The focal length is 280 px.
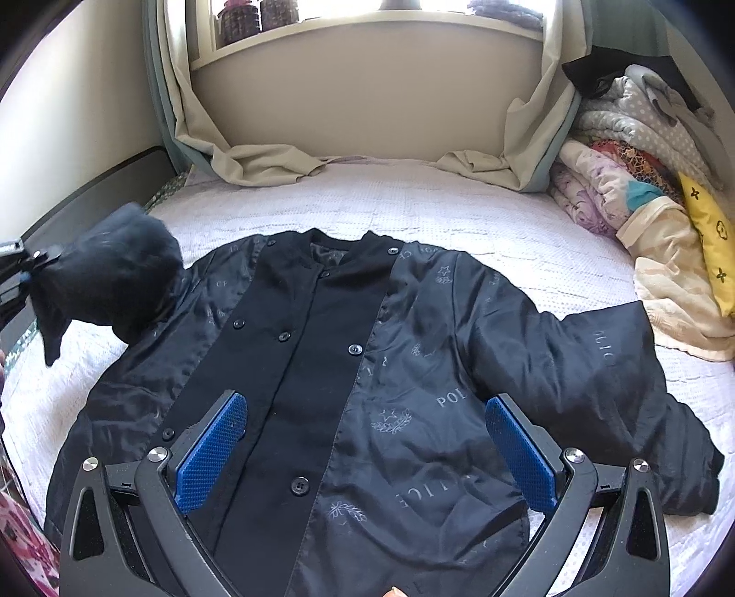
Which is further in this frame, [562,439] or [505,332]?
[505,332]

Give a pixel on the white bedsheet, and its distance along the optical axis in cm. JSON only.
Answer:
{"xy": [414, 202], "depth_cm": 57.3}

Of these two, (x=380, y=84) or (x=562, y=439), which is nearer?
(x=562, y=439)

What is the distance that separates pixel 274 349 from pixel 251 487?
0.15 meters

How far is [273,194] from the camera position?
66.6cm

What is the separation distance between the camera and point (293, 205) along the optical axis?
1.967ft

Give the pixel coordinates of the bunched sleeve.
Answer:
[115,285]

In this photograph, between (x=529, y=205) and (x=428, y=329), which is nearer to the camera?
(x=428, y=329)

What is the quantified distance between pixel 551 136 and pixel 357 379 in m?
0.75

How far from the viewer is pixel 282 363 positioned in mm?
282

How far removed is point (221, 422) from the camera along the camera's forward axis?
0.09 meters

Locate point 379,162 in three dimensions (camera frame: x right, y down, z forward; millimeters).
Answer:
(51, -481, 804)

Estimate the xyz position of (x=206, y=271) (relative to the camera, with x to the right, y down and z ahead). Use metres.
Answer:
(-0.242, -0.067, 0.386)

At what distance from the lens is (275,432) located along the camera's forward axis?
8.79 inches

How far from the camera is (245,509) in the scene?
16.6cm

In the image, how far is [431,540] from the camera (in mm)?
140

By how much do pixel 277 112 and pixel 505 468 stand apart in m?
1.06

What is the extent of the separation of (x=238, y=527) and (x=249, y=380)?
0.15 metres

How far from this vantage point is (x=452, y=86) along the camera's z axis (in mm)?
615

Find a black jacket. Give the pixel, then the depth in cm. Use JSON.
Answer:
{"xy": [322, 368], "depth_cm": 27.9}
